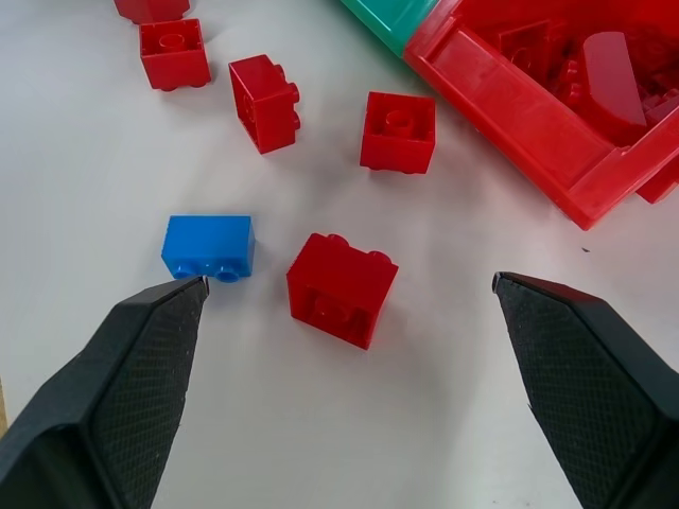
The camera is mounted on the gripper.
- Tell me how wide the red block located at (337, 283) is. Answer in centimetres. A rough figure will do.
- 3 cm.
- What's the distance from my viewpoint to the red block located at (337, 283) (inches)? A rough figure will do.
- 5 in.
